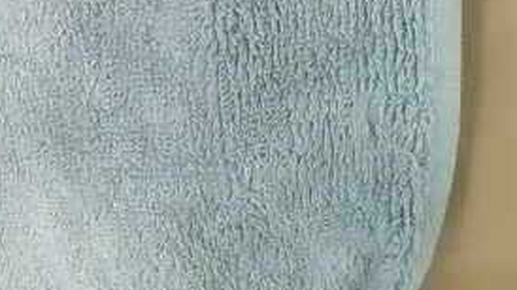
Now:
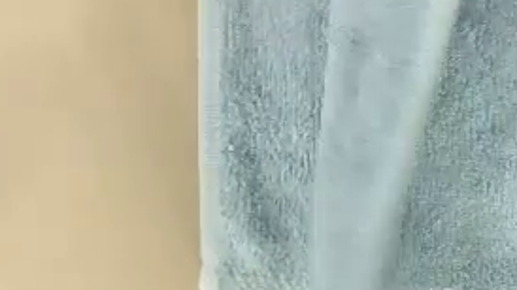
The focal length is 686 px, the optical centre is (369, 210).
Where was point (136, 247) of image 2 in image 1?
out of view
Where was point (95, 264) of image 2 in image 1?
out of view
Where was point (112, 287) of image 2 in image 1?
out of view
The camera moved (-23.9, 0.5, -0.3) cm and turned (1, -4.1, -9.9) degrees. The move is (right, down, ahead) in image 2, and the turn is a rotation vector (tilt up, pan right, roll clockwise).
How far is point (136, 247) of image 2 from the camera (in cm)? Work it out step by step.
Match in image 1: out of view, so can't triangulate
Estimated depth ≈ 21.6 cm
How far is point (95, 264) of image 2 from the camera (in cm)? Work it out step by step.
Match in image 1: out of view, so can't triangulate
Estimated depth ≈ 22.1 cm
